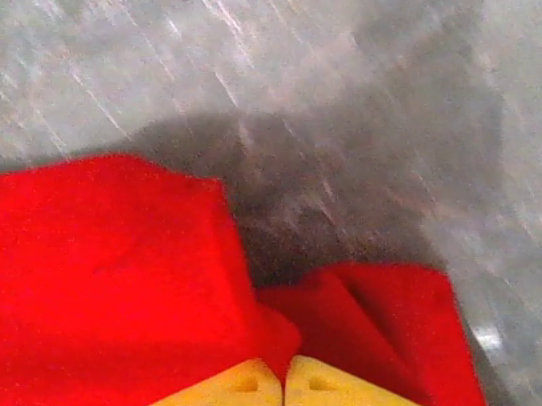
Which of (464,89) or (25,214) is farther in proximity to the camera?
(25,214)

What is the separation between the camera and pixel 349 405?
7.3 cm

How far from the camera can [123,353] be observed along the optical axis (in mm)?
163

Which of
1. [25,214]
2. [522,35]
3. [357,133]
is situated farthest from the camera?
[25,214]

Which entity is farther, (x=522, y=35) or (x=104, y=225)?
(x=104, y=225)

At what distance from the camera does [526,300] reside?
0.531 feet

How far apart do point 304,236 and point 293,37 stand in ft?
0.21

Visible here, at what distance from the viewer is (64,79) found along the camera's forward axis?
17.9 centimetres

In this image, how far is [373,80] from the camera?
152mm

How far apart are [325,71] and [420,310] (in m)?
0.08

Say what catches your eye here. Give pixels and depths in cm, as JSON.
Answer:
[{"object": "red cloth", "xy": [55, 298], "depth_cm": 17.1}]

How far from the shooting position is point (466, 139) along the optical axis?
150 mm

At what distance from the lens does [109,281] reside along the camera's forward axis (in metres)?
0.17

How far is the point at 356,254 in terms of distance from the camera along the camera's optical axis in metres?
0.17

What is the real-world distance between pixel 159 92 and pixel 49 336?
8.7cm

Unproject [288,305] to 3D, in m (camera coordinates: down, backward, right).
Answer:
(0.030, -0.155, 0.005)

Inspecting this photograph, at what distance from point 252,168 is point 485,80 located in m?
0.08

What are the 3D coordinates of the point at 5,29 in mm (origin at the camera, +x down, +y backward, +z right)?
(-60, -179, -91)
